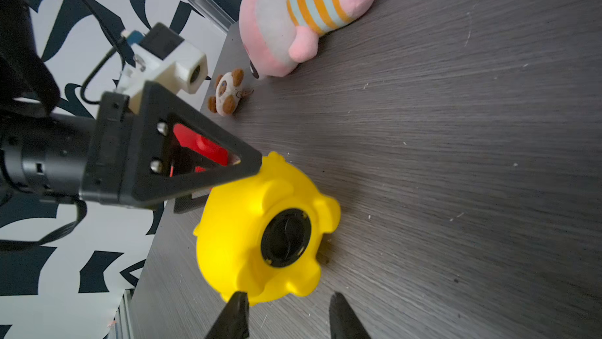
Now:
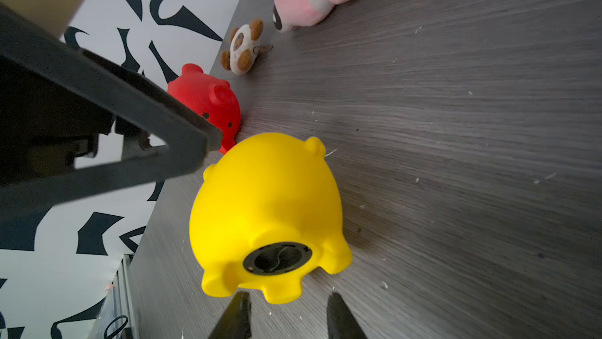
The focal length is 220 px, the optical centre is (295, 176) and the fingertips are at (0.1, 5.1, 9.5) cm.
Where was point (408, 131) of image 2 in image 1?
[361, 174]
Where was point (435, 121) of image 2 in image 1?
[381, 166]
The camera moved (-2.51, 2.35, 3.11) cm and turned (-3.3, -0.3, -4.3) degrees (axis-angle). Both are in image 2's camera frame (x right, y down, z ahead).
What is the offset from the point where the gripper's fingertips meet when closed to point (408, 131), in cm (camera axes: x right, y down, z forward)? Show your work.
In image 1: (361, 174)
Lens distortion: small
Without the rotation = (361, 174) rotated by (3.3, 0.3, 4.3) degrees = (363, 166)
Disparity in x = 363 - 408 = -45 px
Pixels from centre = 363 - 295 = 68 px
Depth = (focal length × move right - pixels from centre × move ahead) / disparity = (220 × (-2.51) - 68 × 3.11) / (-45) = (-552.2 - 211.48) / (-45) = -763.68 / (-45) = 17.0 cm
Right of the camera ≈ 8.7 cm
Down from the camera ≈ -3.2 cm
Offset = (right, down, depth) - fingertips = (8.7, -3.2, 17.0) - (0.1, 5.1, 9.5) = (8.6, -8.3, 7.5) cm
Between the fingers? no
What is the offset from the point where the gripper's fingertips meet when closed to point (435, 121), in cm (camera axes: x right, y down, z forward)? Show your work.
In image 1: (381, 166)
Lens distortion: small
Without the rotation = (381, 166) rotated by (3.3, 0.3, 4.3) degrees = (384, 160)
Disparity in x = 384 - 435 = -51 px
Pixels from centre = 384 - 295 = 89 px
Depth = (focal length × move right - pixels from centre × move ahead) / disparity = (220 × (-2.51) - 89 × 3.11) / (-51) = (-552.2 - 276.79) / (-51) = -828.99 / (-51) = 16.3 cm
Right of the camera ≈ 10.4 cm
Down from the camera ≈ -3.8 cm
Offset = (right, down, depth) - fingertips = (10.4, -3.8, 16.3) - (0.1, 5.1, 9.5) = (10.3, -8.9, 6.8) cm
Between the fingers? no
